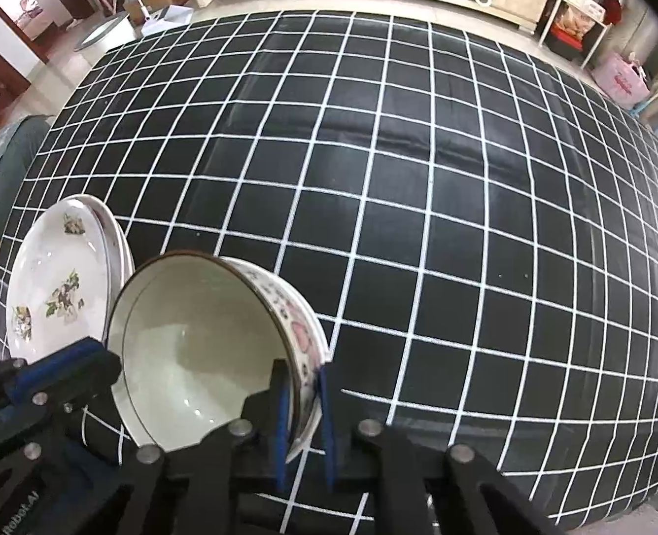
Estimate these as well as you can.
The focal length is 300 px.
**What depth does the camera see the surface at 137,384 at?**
Roughly 12.3 centimeters from the viewpoint.

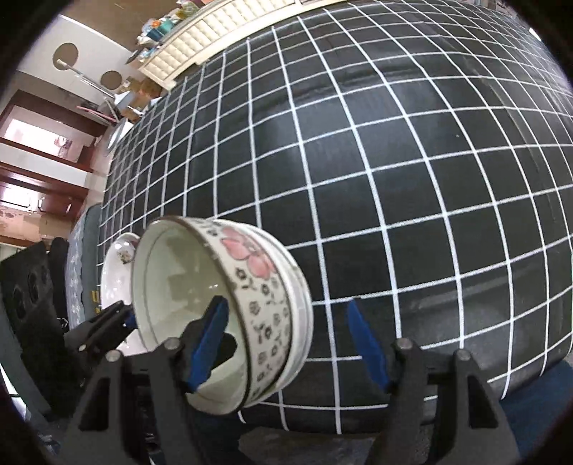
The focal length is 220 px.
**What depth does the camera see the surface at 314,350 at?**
Roughly 15.9 centimeters from the viewpoint.

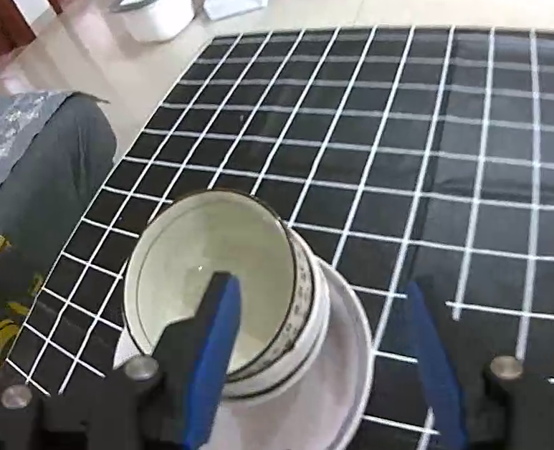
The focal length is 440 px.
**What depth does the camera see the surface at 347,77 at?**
Roughly 47.3 centimeters from the viewpoint.

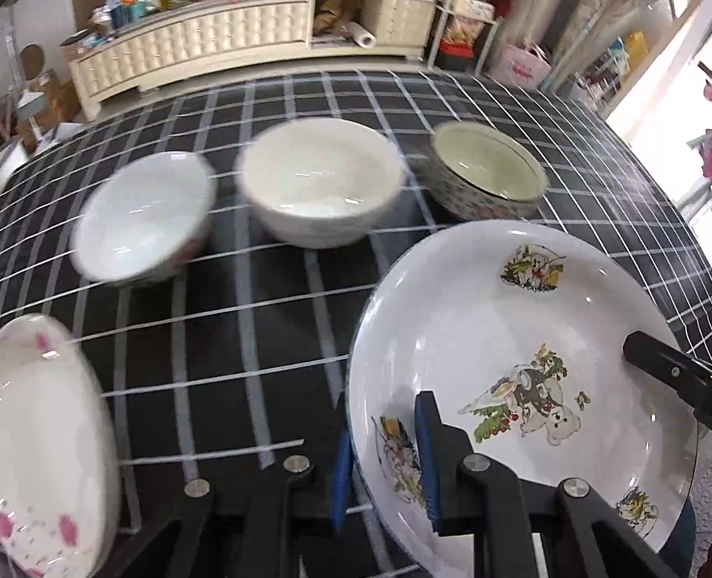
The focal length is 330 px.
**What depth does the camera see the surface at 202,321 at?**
Roughly 20.7 centimeters from the viewpoint.

